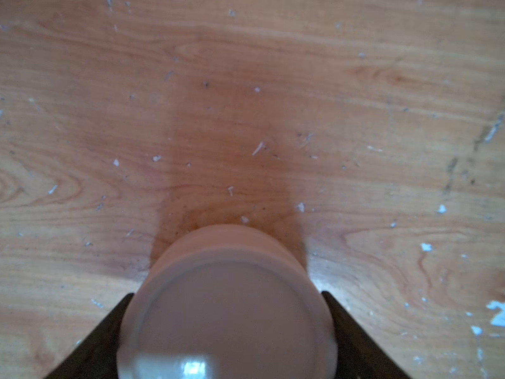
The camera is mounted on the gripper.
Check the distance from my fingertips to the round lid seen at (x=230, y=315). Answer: 2.9 centimetres
